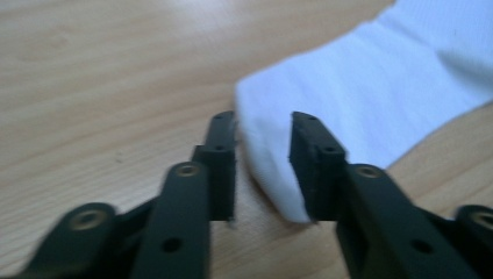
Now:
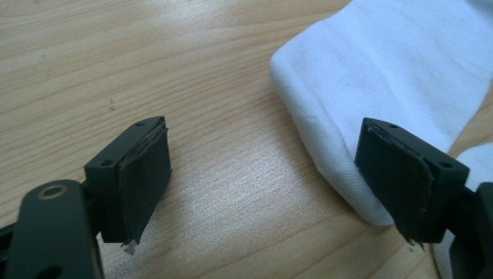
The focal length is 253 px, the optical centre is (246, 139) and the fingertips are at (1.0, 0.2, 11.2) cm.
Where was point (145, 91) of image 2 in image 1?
[149, 145]
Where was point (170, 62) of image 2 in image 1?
[172, 117]
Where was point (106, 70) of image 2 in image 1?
[115, 121]
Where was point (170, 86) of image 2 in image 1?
[171, 142]
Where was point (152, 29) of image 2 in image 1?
[158, 82]
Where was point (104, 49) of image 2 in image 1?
[113, 99]
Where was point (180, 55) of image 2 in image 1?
[182, 111]
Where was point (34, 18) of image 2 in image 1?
[52, 63]
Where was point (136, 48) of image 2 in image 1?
[143, 100]
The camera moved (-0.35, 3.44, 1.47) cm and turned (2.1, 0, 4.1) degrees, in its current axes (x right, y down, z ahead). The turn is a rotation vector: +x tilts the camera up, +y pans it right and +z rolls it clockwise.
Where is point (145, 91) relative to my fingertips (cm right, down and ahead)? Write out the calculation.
Same point in image 1: (149, 145)
Lens distortion: small
Without the rotation = (149, 145) rotated by (-2.1, 0, -4.1) degrees = (150, 161)
Parallax in y = 161 - 91 = 70 px
Pixels from centre = 161 - 139 = 22 px
Depth = (focal length × move down - pixels from centre × move ahead) / parallax = (253 × 3.44 - 22 × 1.47) / 70 = (870.32 - 32.34) / 70 = 837.98 / 70 = 12.0 cm
Right of the camera = (x - centre x) × depth / focal length = (145 - 246) × 12.0 / 253 = -4.8 cm
Down from the camera = (y - centre y) × depth / focal length = (91 - 139) × 12.0 / 253 = -2.3 cm
Offset = (right, down, depth) - fingertips = (-4.8, -2.3, 12.0) - (1.0, 0.2, 11.2) = (-5.8, -2.5, 0.8) cm
Between the fingers? no
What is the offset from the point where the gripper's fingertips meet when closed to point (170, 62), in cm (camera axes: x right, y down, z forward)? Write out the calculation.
Same point in image 1: (172, 117)
Lens distortion: small
Without the rotation = (172, 117) rotated by (-2.1, 0, -4.1) degrees = (171, 132)
Parallax in y = 132 - 62 = 70 px
Pixels from centre = 132 - 139 = -7 px
Depth = (focal length × move down - pixels from centre × move ahead) / parallax = (253 × 3.44 - (-7) × 1.47) / 70 = (870.32 - (-10.29)) / 70 = 880.61 / 70 = 12.6 cm
Right of the camera = (x - centre x) × depth / focal length = (170 - 246) × 12.6 / 253 = -3.8 cm
Down from the camera = (y - centre y) × depth / focal length = (62 - 139) × 12.6 / 253 = -3.8 cm
Offset = (right, down, depth) - fingertips = (-3.8, -3.8, 12.6) - (1.0, 0.2, 11.2) = (-4.8, -4.0, 1.4) cm
Between the fingers? no
